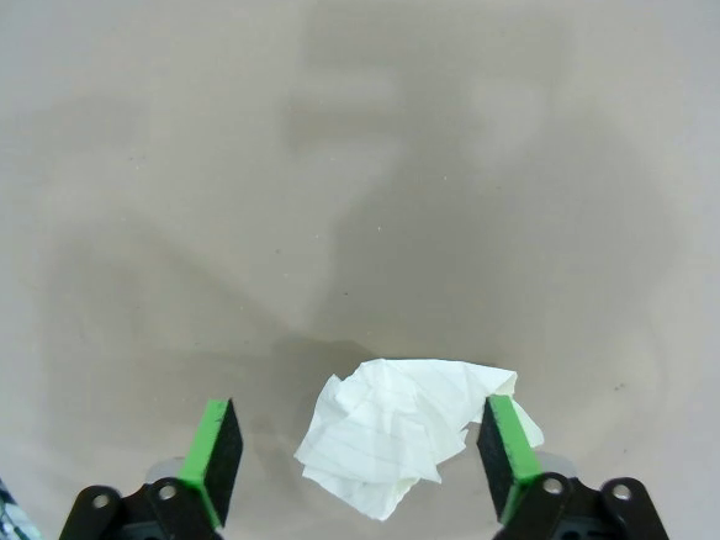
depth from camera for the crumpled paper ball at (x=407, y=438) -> 126 mm
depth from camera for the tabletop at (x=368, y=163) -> 131 mm
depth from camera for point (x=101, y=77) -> 127 mm
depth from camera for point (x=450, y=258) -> 139 mm
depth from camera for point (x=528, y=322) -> 143 mm
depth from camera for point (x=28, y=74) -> 128 mm
